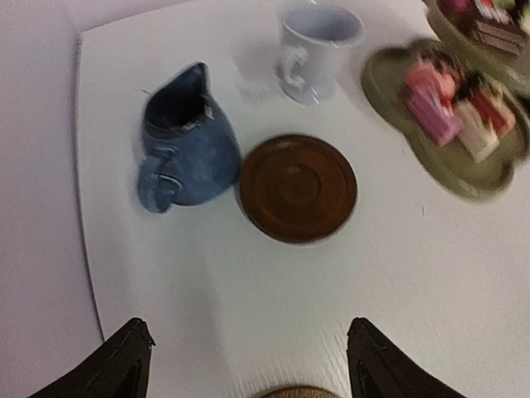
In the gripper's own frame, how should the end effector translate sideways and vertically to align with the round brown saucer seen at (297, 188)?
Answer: Right 4.2 cm, down 3.5 cm
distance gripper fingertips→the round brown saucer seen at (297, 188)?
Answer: 18.9 cm
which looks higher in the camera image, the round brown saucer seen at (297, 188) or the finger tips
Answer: The round brown saucer seen at (297, 188)
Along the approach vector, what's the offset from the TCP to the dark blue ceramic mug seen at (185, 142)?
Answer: 14.2 cm
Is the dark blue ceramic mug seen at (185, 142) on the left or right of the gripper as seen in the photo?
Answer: Left
